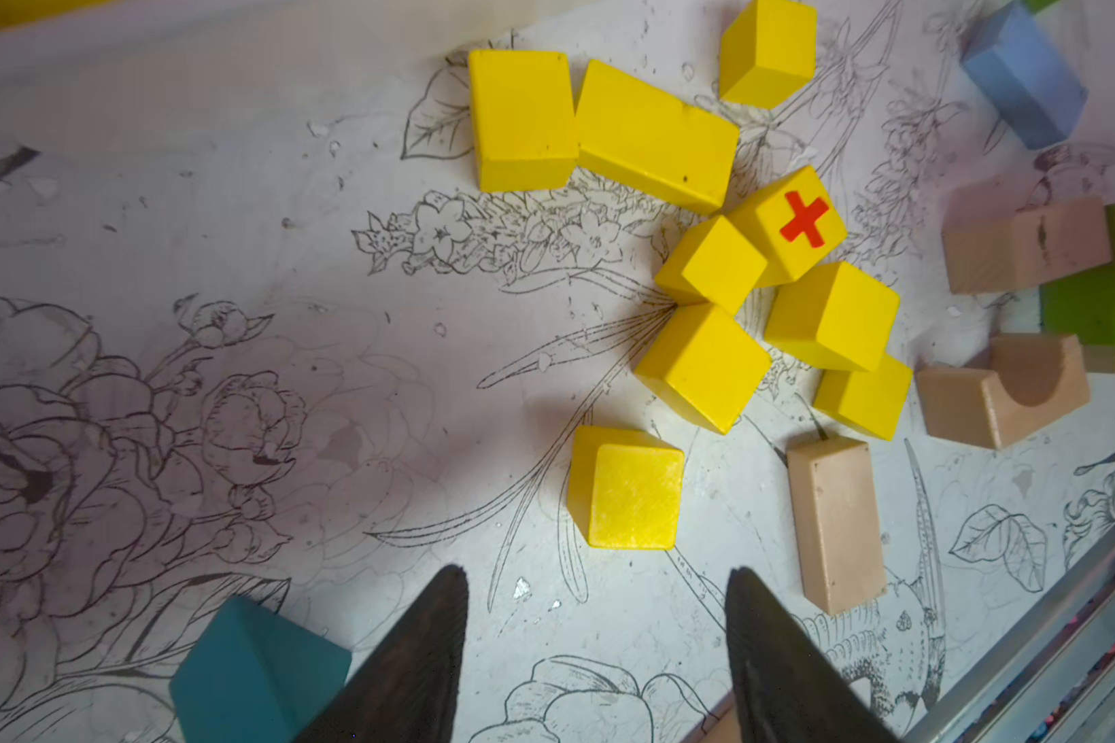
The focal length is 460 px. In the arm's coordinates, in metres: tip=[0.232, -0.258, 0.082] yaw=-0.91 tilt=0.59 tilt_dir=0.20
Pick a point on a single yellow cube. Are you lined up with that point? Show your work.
Single yellow cube: at (629, 492)
Where the gripper would land: (543, 496)
Offset right in the picture ~ 0.023 m
Offset up in the picture ~ 0.008 m
Picture right, in the arm's axes = (cos(yaw), sin(yaw)) = (cos(-0.91), sin(-0.91)) = (0.614, -0.790)
Picture up, in the arm's axes = (-sin(yaw), cos(yaw)) = (0.790, 0.614)
Move = offset right * picture right + offset up * picture up = 0.023 * (0.614, -0.790) + 0.008 * (0.790, 0.614) = (0.020, -0.013) m
Target = tip + move = (0.232, -0.258) + (0.020, -0.013) = (0.252, -0.271) m
Distance to move = sqrt(0.020**2 + (-0.013)**2) = 0.024 m
Lined up (within 0.02 m)? 0.024 >= 0.02, so no
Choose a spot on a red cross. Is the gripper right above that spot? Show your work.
Red cross: at (803, 219)
Where the gripper would land: (543, 496)
Offset right in the picture ~ 0.087 m
Offset up in the picture ~ 0.092 m
Picture right, in the arm's axes = (cos(yaw), sin(yaw)) = (cos(-0.91), sin(-0.91)) = (0.614, -0.790)
Picture up, in the arm's axes = (-sin(yaw), cos(yaw)) = (0.790, 0.614)
Move = offset right * picture right + offset up * picture up = 0.087 * (0.614, -0.790) + 0.092 * (0.790, 0.614) = (0.126, -0.012) m
Target = tip + move = (0.232, -0.258) + (0.126, -0.012) = (0.358, -0.270) m
Distance to move = sqrt(0.126**2 + (-0.012)**2) = 0.127 m
Lined up (within 0.02 m)? 0.127 >= 0.02, so no
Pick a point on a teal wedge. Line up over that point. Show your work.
Teal wedge: at (251, 676)
Where the gripper would land: (543, 496)
Offset right in the picture ~ -0.081 m
Offset up in the picture ~ -0.034 m
Picture right, in the arm's axes = (cos(yaw), sin(yaw)) = (cos(-0.91), sin(-0.91)) = (0.614, -0.790)
Picture up, in the arm's axes = (-sin(yaw), cos(yaw)) = (0.790, 0.614)
Move = offset right * picture right + offset up * picture up = -0.081 * (0.614, -0.790) + (-0.034) * (0.790, 0.614) = (-0.077, 0.043) m
Target = tip + move = (0.232, -0.258) + (-0.077, 0.043) = (0.155, -0.215) m
Distance to move = sqrt((-0.077)**2 + 0.043**2) = 0.088 m
Lined up before moving (within 0.02 m)? 0.088 >= 0.02, so no
